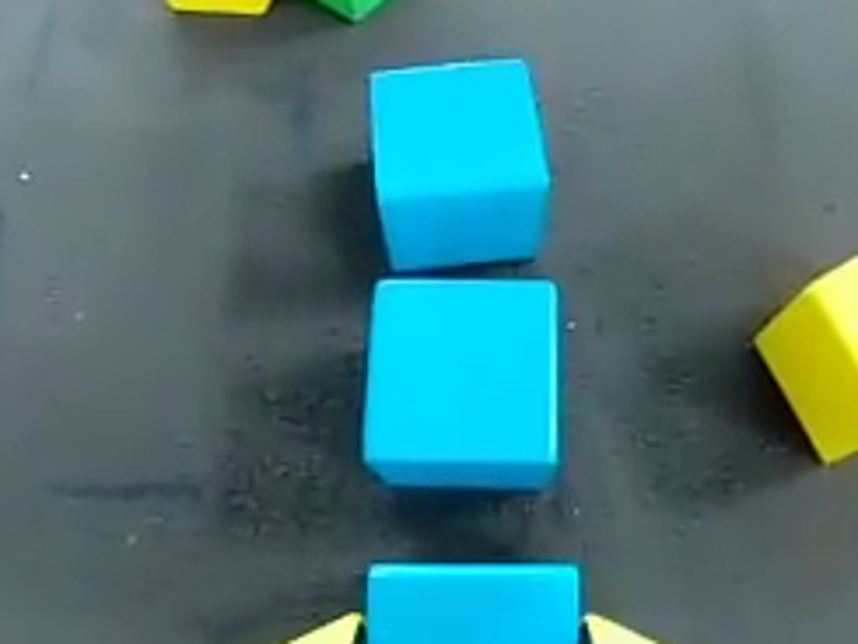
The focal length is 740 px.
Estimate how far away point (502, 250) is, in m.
0.144
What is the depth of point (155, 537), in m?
0.135
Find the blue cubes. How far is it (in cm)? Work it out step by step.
Pixel: (464, 379)
Edge pixels: (365, 385), (558, 385)
Span in the image = 558 - 365 = 193 px
Physical span ≈ 3.0 cm
Distance from the camera = focal length · physical span / span in the image = 740 · 3.0 / 193 = 11.5 cm
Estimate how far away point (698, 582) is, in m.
0.131
